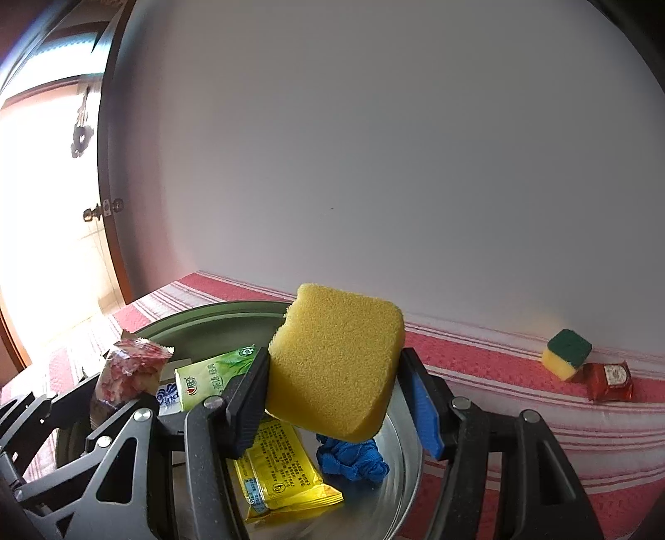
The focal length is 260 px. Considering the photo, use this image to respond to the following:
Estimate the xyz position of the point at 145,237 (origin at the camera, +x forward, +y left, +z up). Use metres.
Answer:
(0.708, 0.675, 0.156)

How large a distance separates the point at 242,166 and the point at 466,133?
0.36m

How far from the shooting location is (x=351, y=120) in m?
0.28

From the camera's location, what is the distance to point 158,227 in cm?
63.0

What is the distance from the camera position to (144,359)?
12.6 centimetres

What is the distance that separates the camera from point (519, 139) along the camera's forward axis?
0.650 feet

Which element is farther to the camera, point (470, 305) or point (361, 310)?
point (470, 305)

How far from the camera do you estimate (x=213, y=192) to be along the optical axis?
1.509ft

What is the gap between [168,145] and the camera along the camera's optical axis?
482 mm

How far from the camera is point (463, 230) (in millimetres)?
278

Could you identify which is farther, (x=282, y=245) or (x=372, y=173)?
(x=282, y=245)

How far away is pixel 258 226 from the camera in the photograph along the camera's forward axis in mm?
434

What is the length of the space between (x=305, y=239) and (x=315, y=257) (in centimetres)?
3.3

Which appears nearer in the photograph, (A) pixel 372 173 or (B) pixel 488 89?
(B) pixel 488 89

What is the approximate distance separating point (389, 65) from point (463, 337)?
0.36 meters

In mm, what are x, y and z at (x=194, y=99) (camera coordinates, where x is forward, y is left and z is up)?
(386, 311, 397)

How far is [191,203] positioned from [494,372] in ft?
2.12

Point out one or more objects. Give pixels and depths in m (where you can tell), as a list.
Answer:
- bunched blue cloth [353,457]: 0.153 m
- flat yellow sachet [283,470]
- yellow sponge [337,357]: 0.103 m
- red sachet [609,380]
